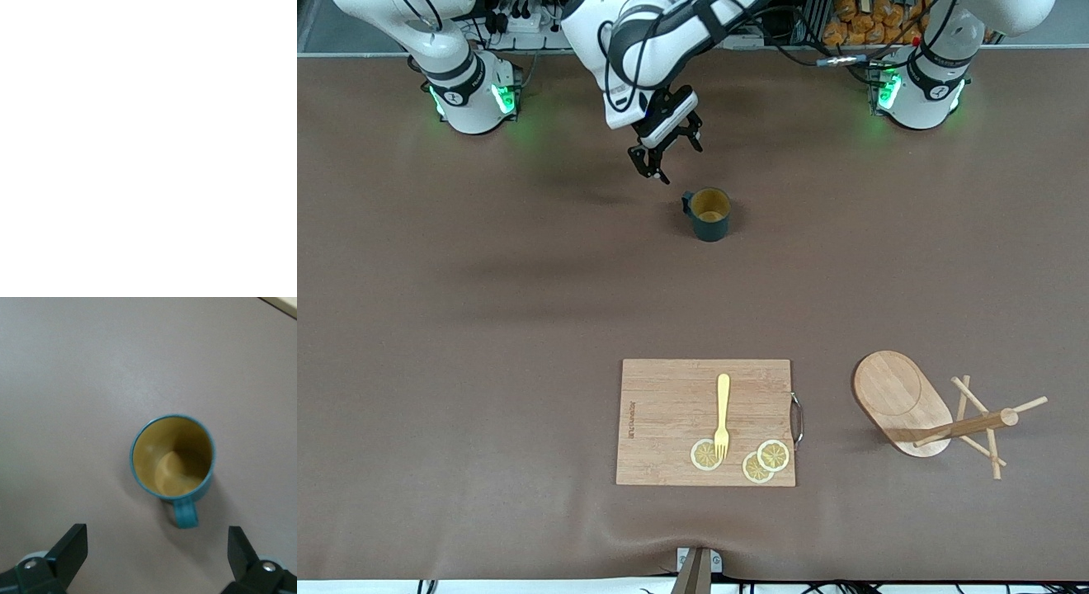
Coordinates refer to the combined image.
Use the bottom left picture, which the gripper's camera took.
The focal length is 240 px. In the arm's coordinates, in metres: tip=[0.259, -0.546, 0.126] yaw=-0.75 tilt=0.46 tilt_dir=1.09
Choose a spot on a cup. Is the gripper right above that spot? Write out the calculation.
Cup: pixel (173, 463)
Going straight down, the gripper lands at: (180, 537)
Gap right in the picture ≈ -0.006 m
Gap up in the picture ≈ 0.093 m
Picture right, in the arm's axes = (cos(yaw), sin(yaw)) = (cos(-0.75), sin(-0.75)) = (0.732, -0.682)
Picture up, in the arm's axes = (-sin(yaw), cos(yaw)) = (0.682, 0.732)
Move = gap right * picture right + gap up * picture up = -0.006 * (0.732, -0.682) + 0.093 * (0.682, 0.732) = (0.059, 0.072) m
Goal = tip + move = (0.259, -0.546) + (0.059, 0.072) = (0.318, -0.474) m
Length of the move = sqrt(0.059^2 + 0.072^2) = 0.093 m
Lined up (within 0.02 m)? 0.093 >= 0.02, so no
